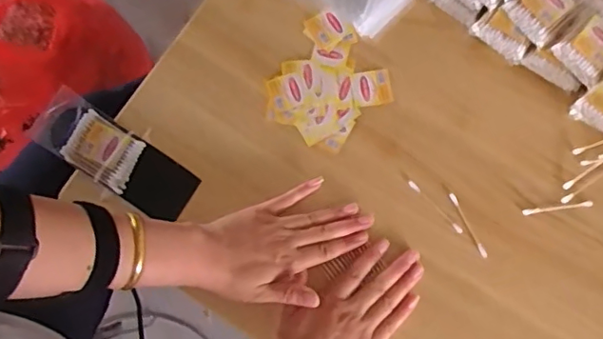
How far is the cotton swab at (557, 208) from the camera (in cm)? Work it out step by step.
Edge pixels: (522, 213), (593, 203)
Physical span ≈ 7.5 cm
Apparent span = √((593 - 522)² + (213 - 203)²) = 72 px
Focal length ≈ 560 px
Distance = focal length · physical span / apparent span = 560 · 7.5 / 72 = 58.3 cm
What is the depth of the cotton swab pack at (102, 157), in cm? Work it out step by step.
Edge pixels: (72, 131), (132, 170)
Physical span ≈ 7.6 cm
Apparent span = √((132 - 72)² + (170 - 131)²) = 72 px
Distance = focal length · physical span / apparent span = 560 · 7.6 / 72 = 59.1 cm
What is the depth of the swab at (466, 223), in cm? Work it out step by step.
Edge pixels: (450, 192), (486, 258)
Physical span ≈ 7.7 cm
Apparent span = √((486 - 450)² + (258 - 192)²) = 75 px
Distance = focal length · physical span / apparent span = 560 · 7.7 / 75 = 57.5 cm
